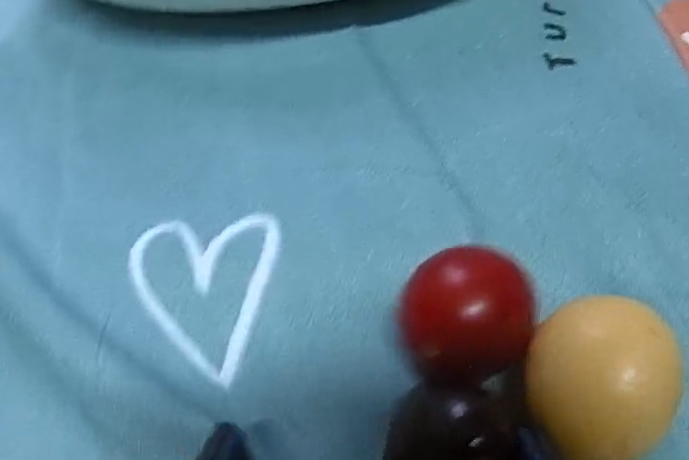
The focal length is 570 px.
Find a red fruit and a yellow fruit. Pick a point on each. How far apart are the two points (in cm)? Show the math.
Red fruit: at (469, 312), depth ≈ 11.8 cm
Yellow fruit: at (602, 380), depth ≈ 10.6 cm
Gap across the image ≈ 2.9 cm
Depth gap = 11.8 - 10.6 = 1.2 cm
Distance = √(gap across the image² + depth gap²) = √(2.9² + 1.2²) = 3.1 cm
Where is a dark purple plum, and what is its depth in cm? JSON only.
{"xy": [450, 455], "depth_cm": 10.6}
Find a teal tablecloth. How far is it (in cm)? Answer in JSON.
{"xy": [8, 180], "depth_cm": 15.8}
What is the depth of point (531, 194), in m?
0.157
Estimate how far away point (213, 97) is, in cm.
17.1
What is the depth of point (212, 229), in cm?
15.0
